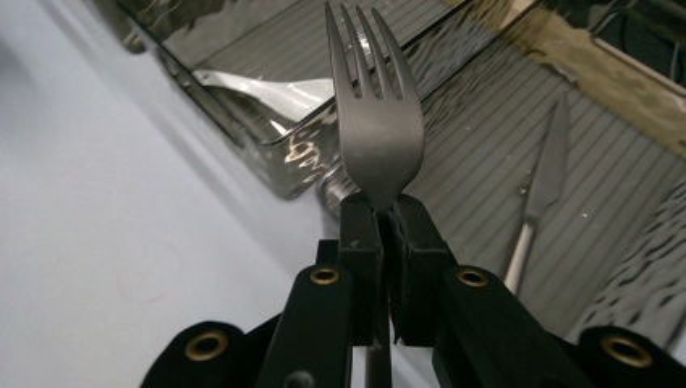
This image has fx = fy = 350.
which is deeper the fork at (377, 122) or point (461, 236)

point (461, 236)

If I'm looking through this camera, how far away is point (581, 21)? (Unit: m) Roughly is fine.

0.27 m

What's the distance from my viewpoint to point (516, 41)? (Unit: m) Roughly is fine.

0.26 m

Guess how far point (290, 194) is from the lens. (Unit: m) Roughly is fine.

0.24 m

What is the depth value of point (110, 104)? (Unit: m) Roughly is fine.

0.28 m

